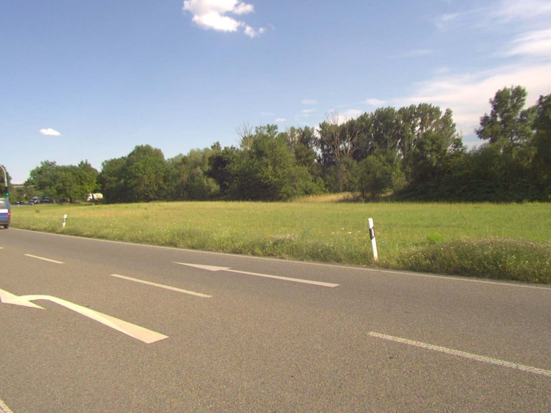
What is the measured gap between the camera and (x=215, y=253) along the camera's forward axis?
11.9 m

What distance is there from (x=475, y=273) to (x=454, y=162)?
3644 cm

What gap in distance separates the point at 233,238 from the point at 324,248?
15.3 ft

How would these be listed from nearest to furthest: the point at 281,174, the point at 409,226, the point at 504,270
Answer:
the point at 504,270 < the point at 409,226 < the point at 281,174

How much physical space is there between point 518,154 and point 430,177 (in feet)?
29.3

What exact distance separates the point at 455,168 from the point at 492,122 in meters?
6.46

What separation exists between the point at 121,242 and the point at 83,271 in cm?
739

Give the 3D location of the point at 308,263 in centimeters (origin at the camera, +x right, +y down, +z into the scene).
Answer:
(80, 133, 947)

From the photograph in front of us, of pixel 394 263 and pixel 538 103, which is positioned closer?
pixel 394 263

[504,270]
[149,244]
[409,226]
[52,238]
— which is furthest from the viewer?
[52,238]

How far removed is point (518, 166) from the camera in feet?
121

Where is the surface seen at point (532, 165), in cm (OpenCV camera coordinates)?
(2346, -365, 3643)

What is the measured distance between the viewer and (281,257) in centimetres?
1056

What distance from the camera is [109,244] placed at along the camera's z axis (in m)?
15.5

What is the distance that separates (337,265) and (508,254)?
134 inches

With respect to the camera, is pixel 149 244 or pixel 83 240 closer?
pixel 149 244

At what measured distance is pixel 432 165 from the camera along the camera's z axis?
139 feet

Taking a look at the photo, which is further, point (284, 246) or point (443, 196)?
point (443, 196)

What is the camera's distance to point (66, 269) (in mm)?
9373

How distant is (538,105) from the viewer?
35990 millimetres

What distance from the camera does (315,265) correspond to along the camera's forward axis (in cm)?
902

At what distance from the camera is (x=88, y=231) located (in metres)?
19.5

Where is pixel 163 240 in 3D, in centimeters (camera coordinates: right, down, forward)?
(-419, 124, 1473)
